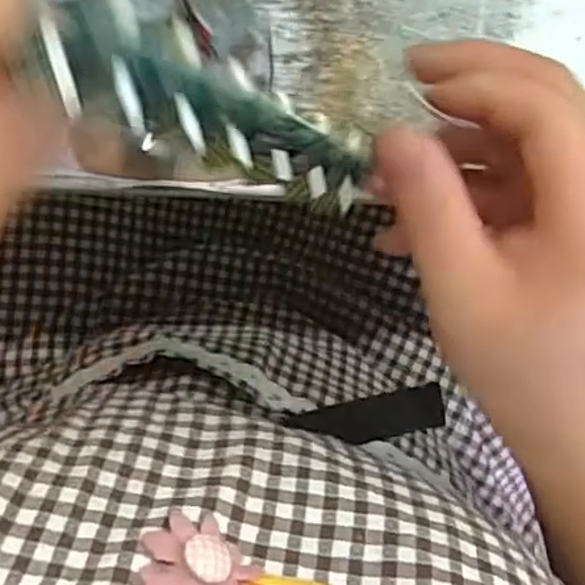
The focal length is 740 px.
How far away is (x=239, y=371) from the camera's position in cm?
38.1

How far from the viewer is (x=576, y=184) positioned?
205 millimetres

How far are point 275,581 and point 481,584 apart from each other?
0.064 meters

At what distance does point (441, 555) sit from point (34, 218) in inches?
13.36

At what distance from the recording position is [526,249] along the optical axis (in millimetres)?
218

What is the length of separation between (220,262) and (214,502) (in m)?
0.271

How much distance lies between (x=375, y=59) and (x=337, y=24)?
0.067 feet

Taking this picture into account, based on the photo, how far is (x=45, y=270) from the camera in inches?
18.34

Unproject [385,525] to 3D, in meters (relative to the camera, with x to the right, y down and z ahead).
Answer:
(0.030, 0.074, 0.245)

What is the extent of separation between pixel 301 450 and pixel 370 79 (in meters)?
0.144

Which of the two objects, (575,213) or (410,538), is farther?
(410,538)

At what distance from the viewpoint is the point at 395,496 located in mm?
259

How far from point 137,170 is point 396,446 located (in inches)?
8.38

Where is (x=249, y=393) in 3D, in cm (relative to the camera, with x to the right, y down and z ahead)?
(-2.2, 5.0, 37.6)

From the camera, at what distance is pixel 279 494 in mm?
249

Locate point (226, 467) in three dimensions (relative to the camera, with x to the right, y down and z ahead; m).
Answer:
(-0.022, 0.058, 0.252)

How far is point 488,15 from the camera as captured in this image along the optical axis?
0.291m

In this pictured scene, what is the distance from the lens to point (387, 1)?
0.285 metres

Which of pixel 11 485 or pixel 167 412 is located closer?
pixel 11 485

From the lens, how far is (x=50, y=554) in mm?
211

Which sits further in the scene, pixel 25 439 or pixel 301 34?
pixel 301 34

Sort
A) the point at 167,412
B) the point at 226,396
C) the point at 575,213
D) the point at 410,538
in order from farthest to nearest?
the point at 226,396 → the point at 167,412 → the point at 410,538 → the point at 575,213

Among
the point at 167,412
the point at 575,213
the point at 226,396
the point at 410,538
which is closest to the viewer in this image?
the point at 575,213
